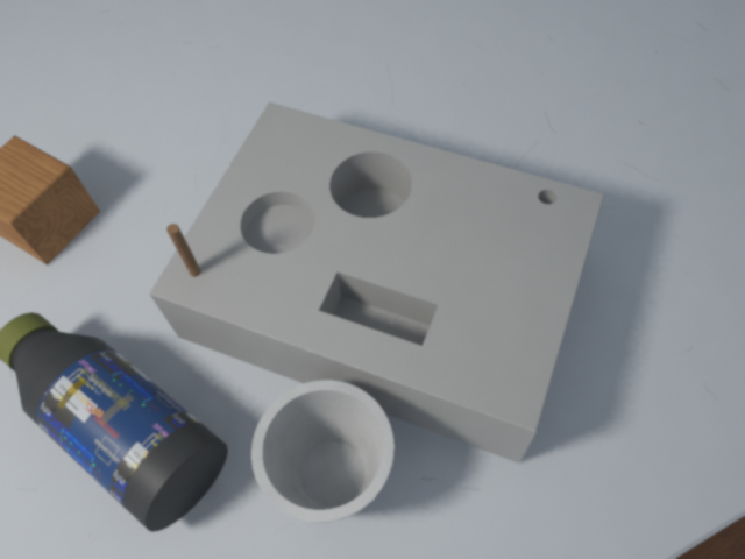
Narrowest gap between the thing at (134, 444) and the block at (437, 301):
1.2 inches
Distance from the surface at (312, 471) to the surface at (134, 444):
3.5 inches
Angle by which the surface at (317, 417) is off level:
76 deg
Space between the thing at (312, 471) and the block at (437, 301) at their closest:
0.3 inches
